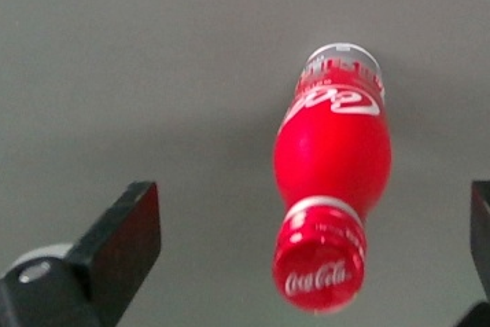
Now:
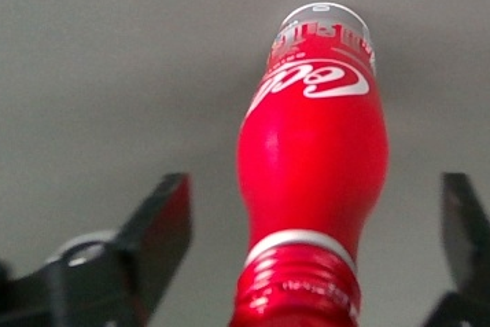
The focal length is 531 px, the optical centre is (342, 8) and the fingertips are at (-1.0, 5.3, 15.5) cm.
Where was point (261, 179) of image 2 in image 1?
[294, 167]
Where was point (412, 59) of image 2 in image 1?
[416, 99]
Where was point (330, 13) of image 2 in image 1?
[350, 52]
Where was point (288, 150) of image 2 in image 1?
[317, 147]
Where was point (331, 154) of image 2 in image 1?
[349, 153]
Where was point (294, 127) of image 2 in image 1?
[322, 132]
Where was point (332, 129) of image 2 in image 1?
[351, 137]
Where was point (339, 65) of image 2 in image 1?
[357, 91]
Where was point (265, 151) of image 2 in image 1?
[298, 148]
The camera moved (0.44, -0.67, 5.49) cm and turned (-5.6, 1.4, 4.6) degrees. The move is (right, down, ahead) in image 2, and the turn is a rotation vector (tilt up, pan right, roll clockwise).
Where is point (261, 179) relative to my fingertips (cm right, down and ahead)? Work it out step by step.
In image 1: (294, 167)
Lens distortion: small
Without the rotation = (294, 167) rotated by (5.6, -1.4, -4.6) degrees = (293, 116)
Parallax in y = 116 - 179 = -63 px
Pixels from centre = 116 - 8 = 108 px
Depth = (focal length * move down - pixels from centre * move ahead) / parallax = (531 * (-0.67) - 108 * 5.49) / (-63) = (-355.77 - 592.92) / (-63) = -948.69 / (-63) = 15.1 cm
Right of the camera = (x - centre x) * depth / focal length = (261 - 342) * 15.1 / 531 = -2.3 cm
Down from the camera = (y - centre y) * depth / focal length = (179 - 8) * 15.1 / 531 = 4.9 cm
From the fingertips = (right, down, depth) - fingertips = (-2.3, 4.9, 15.1) - (-1.0, 5.3, 15.5) = (-1.3, -0.4, -0.4) cm
Would closing now pinch that exact spot? yes
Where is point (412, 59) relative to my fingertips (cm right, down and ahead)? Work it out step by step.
In image 1: (416, 99)
Lens distortion: small
Without the rotation = (416, 99) rotated by (5.6, -1.4, -4.6) degrees = (407, 41)
Parallax in y = 41 - 59 = -18 px
Pixels from centre = 41 - 8 = 33 px
Depth = (focal length * move down - pixels from centre * move ahead) / parallax = (531 * (-0.67) - 33 * 5.49) / (-18) = (-355.77 - 181.17) / (-18) = -536.94 / (-18) = 29.8 cm
Right of the camera = (x - centre x) * depth / focal length = (412 - 342) * 29.8 / 531 = 3.9 cm
Down from the camera = (y - centre y) * depth / focal length = (59 - 8) * 29.8 / 531 = 2.9 cm
From the fingertips = (right, down, depth) - fingertips = (3.9, 2.9, 29.8) - (-1.0, 5.3, 15.5) = (4.9, -2.4, 14.3) cm
Would closing now pinch that exact spot? no
